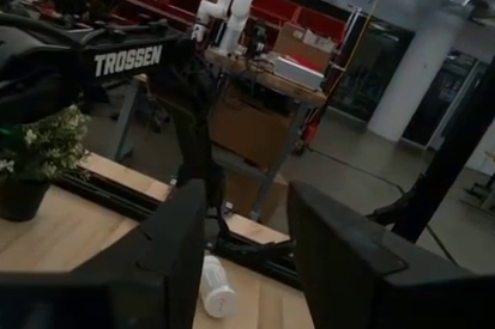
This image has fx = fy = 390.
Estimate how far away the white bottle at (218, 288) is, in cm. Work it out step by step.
Physical size ~ 9.4 cm
Edge pixels: (218, 259), (218, 317)
Apparent size = 317 - 259 = 58 px
Distance = focal length * physical size / apparent size = 390 * 9.4 / 58 = 63.2 cm
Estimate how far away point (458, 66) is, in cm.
570.3
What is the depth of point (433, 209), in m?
0.65
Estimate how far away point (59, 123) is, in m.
0.59
